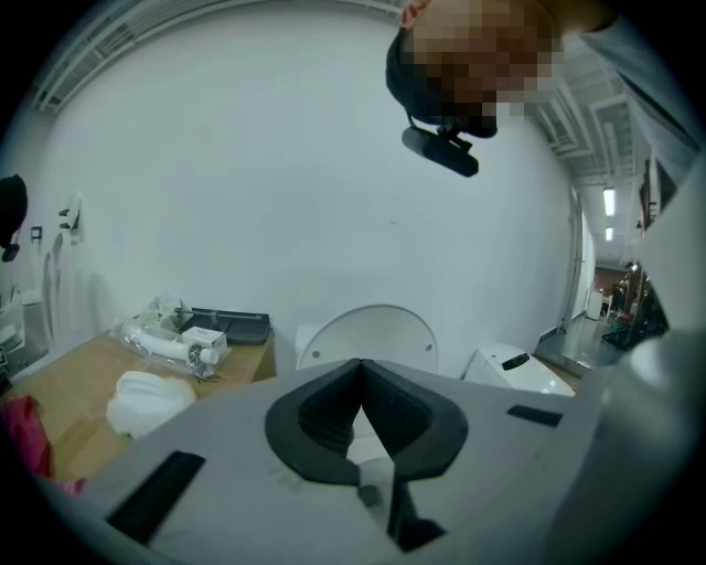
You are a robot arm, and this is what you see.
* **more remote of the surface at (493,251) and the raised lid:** The surface at (493,251).
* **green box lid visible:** False.
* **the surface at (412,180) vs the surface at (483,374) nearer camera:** The surface at (412,180).
